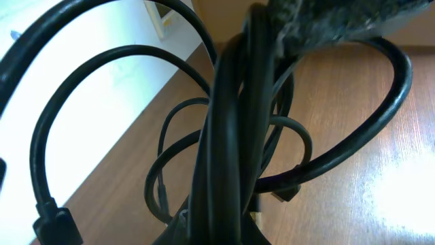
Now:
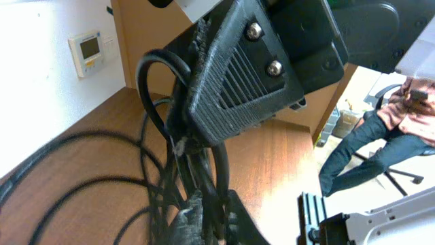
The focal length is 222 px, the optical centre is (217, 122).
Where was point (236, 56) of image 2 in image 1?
moved
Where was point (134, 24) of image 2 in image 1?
out of view
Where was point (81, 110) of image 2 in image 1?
[168, 72]
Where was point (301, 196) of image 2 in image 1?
out of view
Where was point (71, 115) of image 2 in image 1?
[160, 77]
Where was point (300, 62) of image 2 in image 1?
moved
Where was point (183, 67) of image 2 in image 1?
moved
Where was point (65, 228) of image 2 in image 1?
[174, 178]
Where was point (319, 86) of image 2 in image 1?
moved
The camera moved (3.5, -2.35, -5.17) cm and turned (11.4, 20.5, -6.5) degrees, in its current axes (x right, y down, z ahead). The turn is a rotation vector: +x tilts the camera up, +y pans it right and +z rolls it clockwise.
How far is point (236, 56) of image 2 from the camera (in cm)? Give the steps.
Match in image 1: it moved, so can't triangulate
Estimated depth ≈ 9.9 cm
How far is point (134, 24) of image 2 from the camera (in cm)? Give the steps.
Match in image 1: out of view, so can't triangulate
Estimated depth ≈ 81.0 cm
